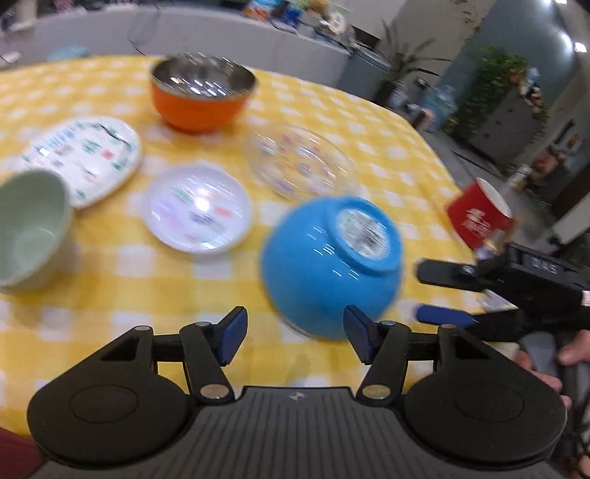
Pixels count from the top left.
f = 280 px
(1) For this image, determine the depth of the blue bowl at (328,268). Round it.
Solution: 18 centimetres
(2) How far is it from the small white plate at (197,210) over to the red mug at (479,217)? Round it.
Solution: 39 centimetres
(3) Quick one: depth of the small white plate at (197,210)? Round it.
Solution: 23 centimetres
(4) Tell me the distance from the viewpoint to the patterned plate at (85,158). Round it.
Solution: 21 centimetres
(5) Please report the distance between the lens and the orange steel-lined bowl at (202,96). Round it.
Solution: 23 centimetres
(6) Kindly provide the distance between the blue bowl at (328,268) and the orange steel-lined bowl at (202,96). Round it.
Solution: 20 centimetres
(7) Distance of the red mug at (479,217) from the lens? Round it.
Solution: 36 centimetres
